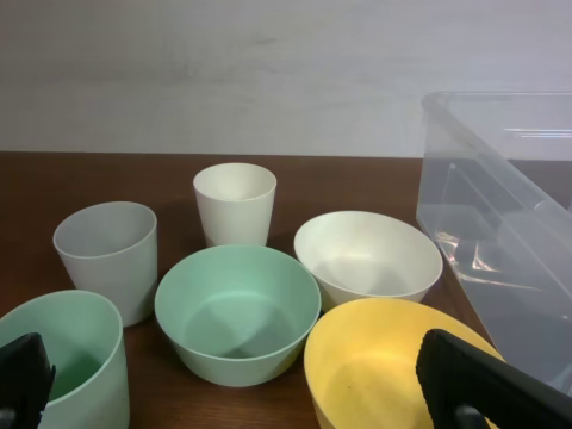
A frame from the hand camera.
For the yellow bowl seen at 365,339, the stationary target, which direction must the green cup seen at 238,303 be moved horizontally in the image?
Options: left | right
right

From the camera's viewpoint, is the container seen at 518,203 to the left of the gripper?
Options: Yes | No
No

